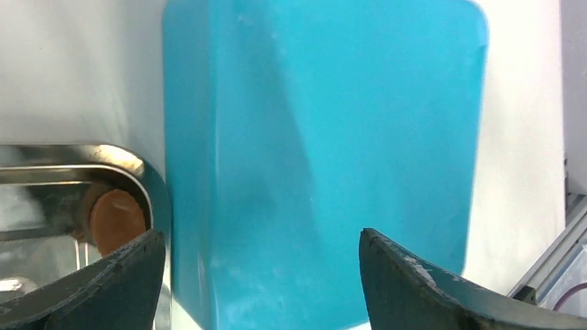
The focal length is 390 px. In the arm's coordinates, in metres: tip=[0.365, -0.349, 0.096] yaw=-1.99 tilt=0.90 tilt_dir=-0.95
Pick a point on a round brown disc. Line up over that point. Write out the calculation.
Round brown disc: pixel (118, 221)
Where the gripper would land: (236, 226)
Offset right in the image ≈ -0.038 m
Offset up in the image ≈ -0.003 m
Image right, in the arm's axes = (cos(yaw), sin(yaw)) = (cos(-1.99), sin(-1.99)) = (-0.407, -0.913)
Image up, in the arm's axes = (-sin(yaw), cos(yaw)) = (0.913, -0.407)
Move = offset right · image right + offset up · image up = -0.038 · (-0.407, -0.913) + (-0.003) · (0.913, -0.407) = (0.013, 0.036) m
Goal = tip + move = (0.365, -0.349) + (0.013, 0.036) = (0.378, -0.313) m
Distance to move = √(0.013² + 0.036²) = 0.038 m
Lined up already (within 0.02 m)? 0.038 ≥ 0.02, so no
